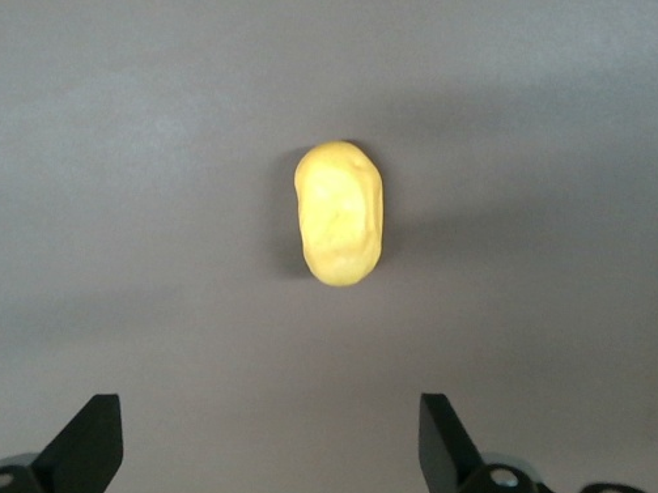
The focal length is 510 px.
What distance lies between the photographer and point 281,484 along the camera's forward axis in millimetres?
402

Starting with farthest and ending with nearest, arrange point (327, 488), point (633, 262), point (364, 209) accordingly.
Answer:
point (327, 488), point (633, 262), point (364, 209)

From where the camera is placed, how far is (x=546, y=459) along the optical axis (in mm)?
404

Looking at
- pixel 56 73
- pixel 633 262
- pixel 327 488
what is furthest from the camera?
pixel 327 488

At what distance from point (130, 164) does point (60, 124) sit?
0.175ft

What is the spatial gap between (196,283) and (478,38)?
0.826 feet

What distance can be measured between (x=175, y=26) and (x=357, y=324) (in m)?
0.239

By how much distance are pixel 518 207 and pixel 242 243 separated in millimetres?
193

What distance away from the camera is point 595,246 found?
14.29 inches

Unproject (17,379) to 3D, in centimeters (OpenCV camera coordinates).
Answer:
(-23.9, 10.3, 37.7)

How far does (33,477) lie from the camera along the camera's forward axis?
0.106 metres

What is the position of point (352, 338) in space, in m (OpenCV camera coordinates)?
(0.017, 0.067, 0.374)

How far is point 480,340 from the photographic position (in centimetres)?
37.8

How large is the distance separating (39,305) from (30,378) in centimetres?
6.1

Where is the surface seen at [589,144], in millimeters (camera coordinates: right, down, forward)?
(174, -68, 345)

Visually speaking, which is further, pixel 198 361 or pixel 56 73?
pixel 198 361

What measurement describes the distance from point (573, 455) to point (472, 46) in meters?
0.316

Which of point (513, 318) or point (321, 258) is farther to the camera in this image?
point (513, 318)

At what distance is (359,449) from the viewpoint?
396 mm

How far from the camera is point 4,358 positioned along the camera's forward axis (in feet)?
1.224

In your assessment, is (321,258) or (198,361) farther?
(198,361)

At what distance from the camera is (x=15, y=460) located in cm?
39.2

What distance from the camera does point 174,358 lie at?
0.375 meters
